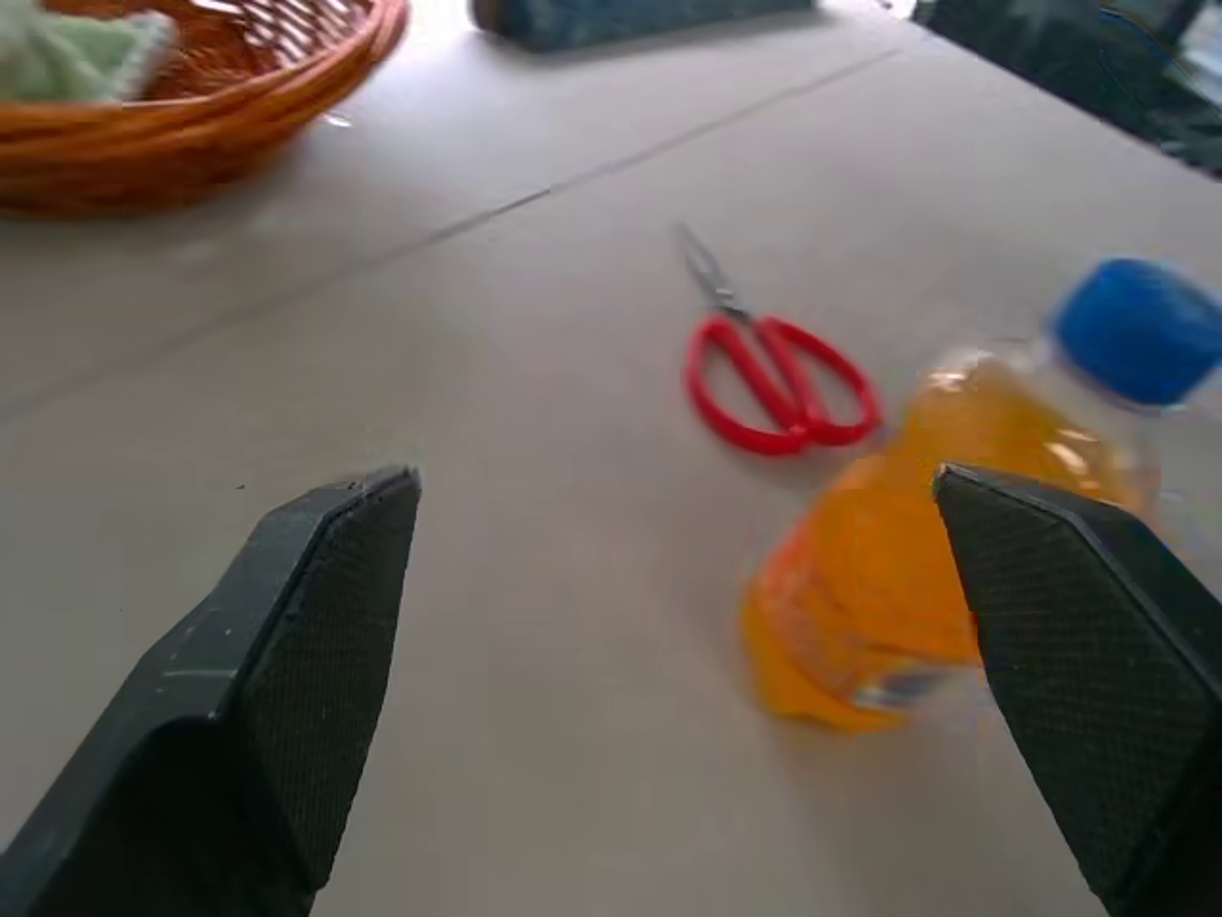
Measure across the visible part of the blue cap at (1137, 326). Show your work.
Actual size ≈ 2.5 cm
Opposite edges: (1079, 288), (1206, 373)
Size in the image = √((1206 − 1079)² + (373 − 288)²) = 153 px
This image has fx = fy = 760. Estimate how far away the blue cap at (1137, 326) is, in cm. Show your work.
Distance from the camera = focal length × actual size ÷ size in the image = 760 × 2.5 ÷ 153 = 12.4 cm
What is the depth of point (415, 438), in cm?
26.0
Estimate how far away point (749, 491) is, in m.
0.278
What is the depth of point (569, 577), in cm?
23.7
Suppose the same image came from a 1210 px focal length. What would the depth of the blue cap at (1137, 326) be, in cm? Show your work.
Distance from the camera = focal length × actual size ÷ size in the image = 1210 × 2.5 ÷ 153 = 19.8 cm
